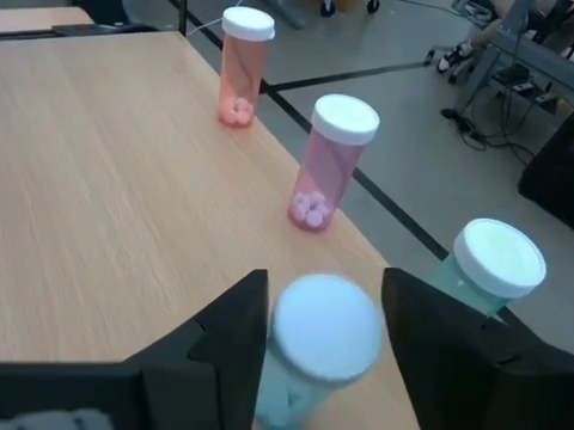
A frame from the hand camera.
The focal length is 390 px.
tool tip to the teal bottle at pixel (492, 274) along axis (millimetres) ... 7
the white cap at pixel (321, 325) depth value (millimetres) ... 89
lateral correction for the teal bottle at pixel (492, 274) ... right
